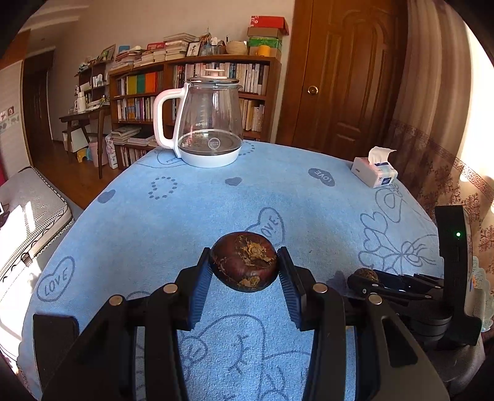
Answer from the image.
The breadth of the dark brown round fruit is about 39 mm.
The z-distance from the camera to the blue tablecloth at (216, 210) is 284 mm.
The camera sees the dark brown round fruit at a depth of 99 mm.
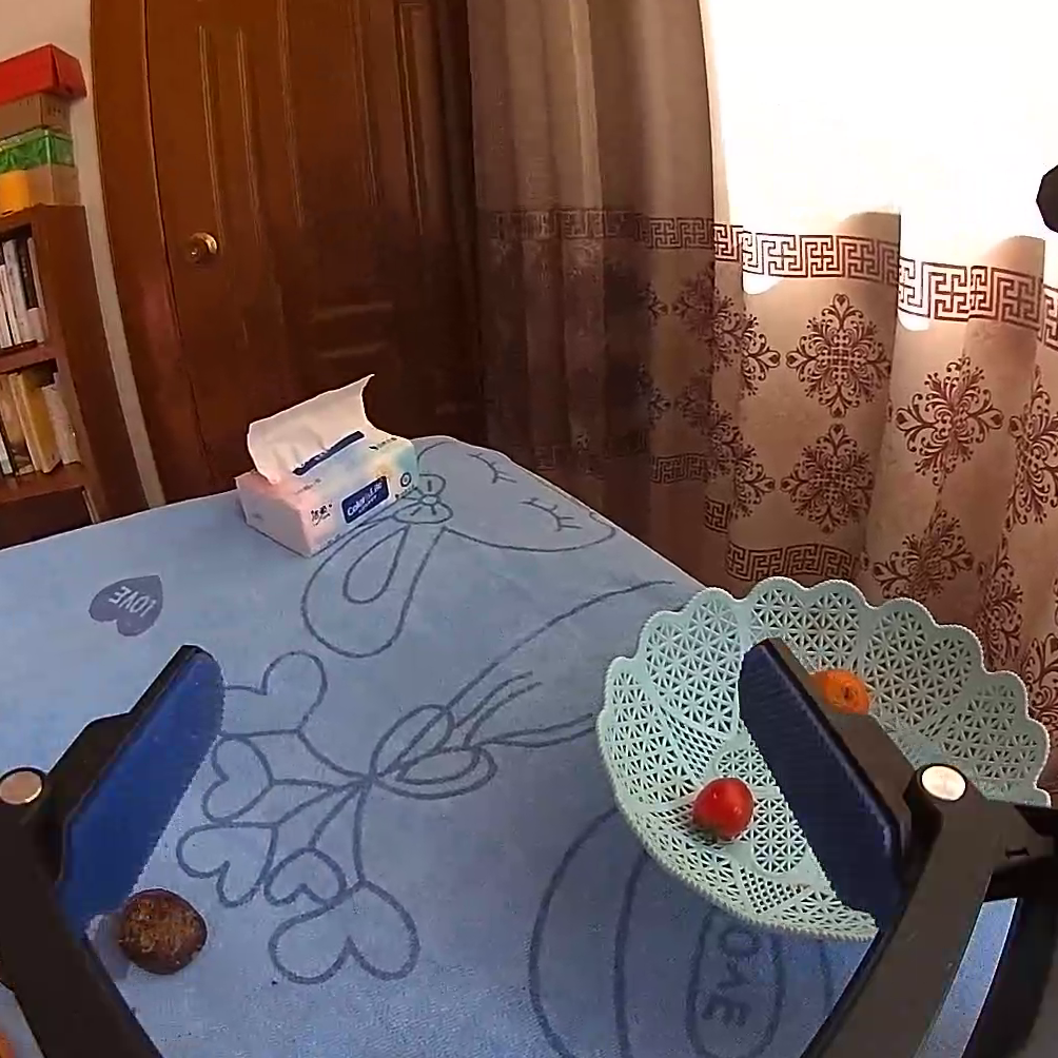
The breadth of the tissue box is about 135 mm.
The z-distance from the camera to the pale green lattice fruit basket is 289 mm.
The camera sees the brown wrinkled fruit at a depth of 185 mm.
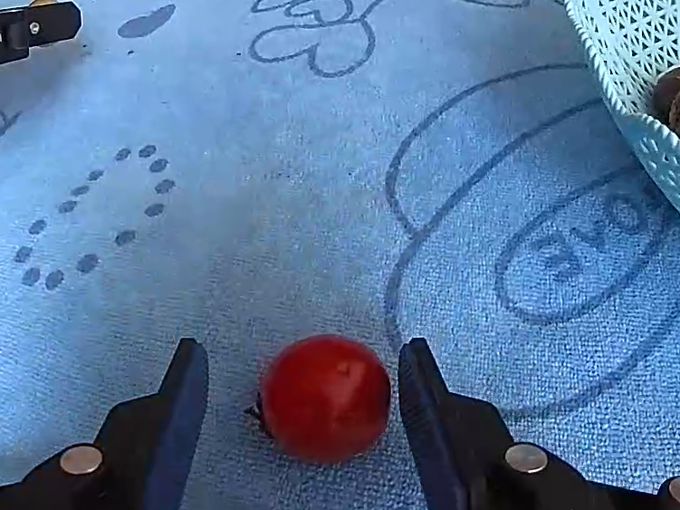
The breadth of the red tomato is about 29 mm.
The z-distance from the camera to the blue tablecloth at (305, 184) is 191 mm.
The camera sees the red tomato at a depth of 110 mm.
